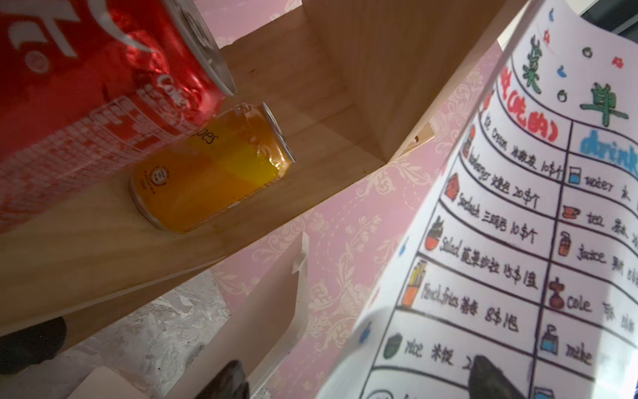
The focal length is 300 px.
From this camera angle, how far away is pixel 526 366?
11.8 cm

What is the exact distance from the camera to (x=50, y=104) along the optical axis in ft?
0.340

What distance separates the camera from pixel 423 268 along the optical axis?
0.128 metres

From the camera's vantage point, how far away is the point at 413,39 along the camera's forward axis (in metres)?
0.140

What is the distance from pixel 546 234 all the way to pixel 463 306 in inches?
2.14

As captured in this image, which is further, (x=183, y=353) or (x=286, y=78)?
(x=183, y=353)

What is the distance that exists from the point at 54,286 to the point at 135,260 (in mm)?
57

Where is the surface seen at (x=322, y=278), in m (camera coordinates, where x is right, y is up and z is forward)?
(0.013, -0.195, 0.796)

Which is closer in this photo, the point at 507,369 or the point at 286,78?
the point at 507,369

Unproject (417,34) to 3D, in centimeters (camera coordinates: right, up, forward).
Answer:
(4.6, 7.1, 13.4)

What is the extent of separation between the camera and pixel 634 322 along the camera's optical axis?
0.121 metres

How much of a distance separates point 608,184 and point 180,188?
0.268 meters

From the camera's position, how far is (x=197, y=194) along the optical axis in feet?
0.784

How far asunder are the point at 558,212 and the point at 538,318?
0.050 m

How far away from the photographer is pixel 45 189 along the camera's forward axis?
12.3cm

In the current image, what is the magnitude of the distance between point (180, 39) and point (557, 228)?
0.575 feet

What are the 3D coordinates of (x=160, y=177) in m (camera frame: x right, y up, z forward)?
(-0.112, 0.015, 0.235)

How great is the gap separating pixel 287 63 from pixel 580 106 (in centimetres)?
28.9

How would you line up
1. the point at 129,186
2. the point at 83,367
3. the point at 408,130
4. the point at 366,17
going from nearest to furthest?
the point at 366,17
the point at 408,130
the point at 129,186
the point at 83,367

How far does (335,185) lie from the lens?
341mm

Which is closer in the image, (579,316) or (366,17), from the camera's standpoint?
(579,316)

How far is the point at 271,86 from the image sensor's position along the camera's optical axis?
13.90 inches

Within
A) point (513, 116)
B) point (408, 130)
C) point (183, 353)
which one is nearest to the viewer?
point (513, 116)
